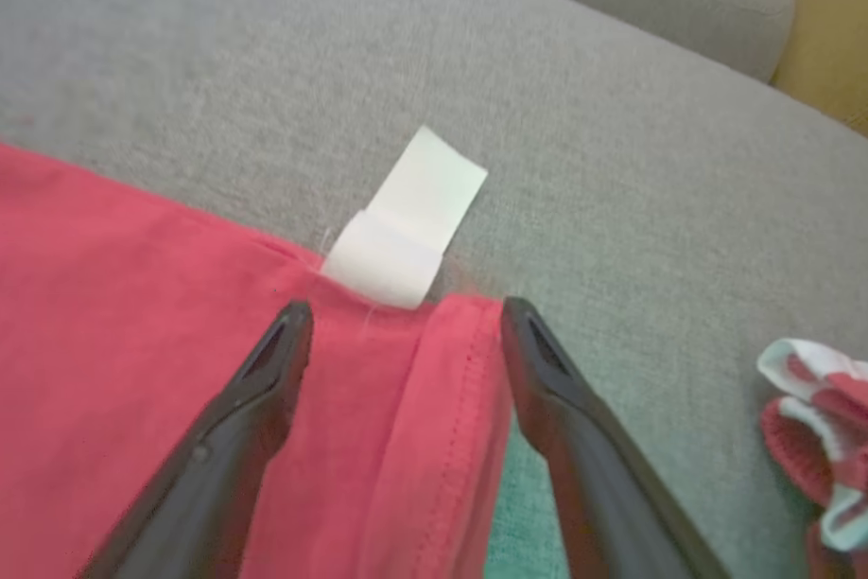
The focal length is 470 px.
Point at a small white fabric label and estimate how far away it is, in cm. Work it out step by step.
Position in the image: (386, 254)
Opposite edges: (372, 199), (448, 245)
Size in the image = √((448 − 372)² + (245 − 199)²) = 89 px
Real size ≈ 2.5 cm
Depth = focal length × real size ÷ size in the image = 470 × 2.5 ÷ 89 = 13.2 cm
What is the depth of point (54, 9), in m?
0.139
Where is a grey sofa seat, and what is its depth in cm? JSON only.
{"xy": [214, 45], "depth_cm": 14.5}
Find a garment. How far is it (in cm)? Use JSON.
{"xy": [33, 307], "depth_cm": 10.2}
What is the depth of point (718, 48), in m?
0.324
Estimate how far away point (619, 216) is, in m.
0.153
